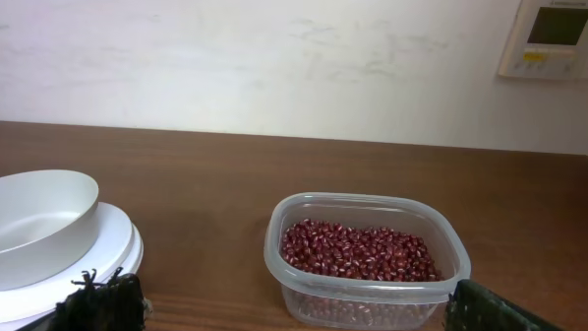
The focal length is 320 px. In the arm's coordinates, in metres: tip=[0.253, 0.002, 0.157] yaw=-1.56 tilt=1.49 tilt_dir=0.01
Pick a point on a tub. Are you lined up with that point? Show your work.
Tub: pixel (367, 257)
Going straight down, the gripper lands: below the image
Offset right in the image ≈ 0.063 m
Offset up in the image ≈ 0.144 m
Image right, in the arm's axes = (cos(yaw), sin(yaw)) = (cos(-1.56), sin(-1.56)) = (0.011, -1.000)
Image up, in the arm's axes = (-sin(yaw), cos(yaw)) = (1.000, 0.011)
Move = offset right × image right + offset up × image up = 0.063 × (0.011, -1.000) + 0.144 × (1.000, 0.011) = (0.145, -0.061) m
Goal = tip + move = (0.253, 0.002) + (0.145, -0.061) = (0.398, -0.059) m
Length of the move = √(0.145² + (-0.061)²) = 0.157 m
Lined up (within 0.02 m)? 0.157 ≥ 0.02, so no
